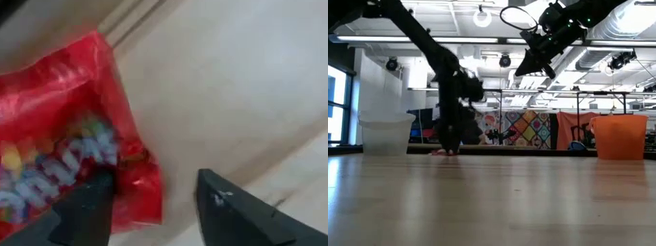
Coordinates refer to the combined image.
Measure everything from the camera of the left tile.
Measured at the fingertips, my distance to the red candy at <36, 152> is 43 millimeters.
